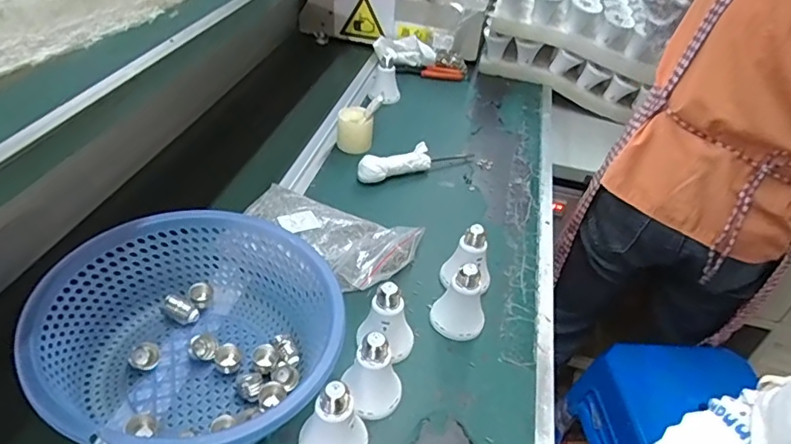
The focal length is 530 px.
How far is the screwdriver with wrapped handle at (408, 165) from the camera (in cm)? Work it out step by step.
Endpoints: (359, 181), (471, 154)
True size ≈ 19.4 cm
Size in pixels = sqrt((471 - 359)^2 + (181 - 154)^2) = 115 px
Depth = focal length * true size / size in pixels = 530 * 19.4 / 115 = 89.4 cm
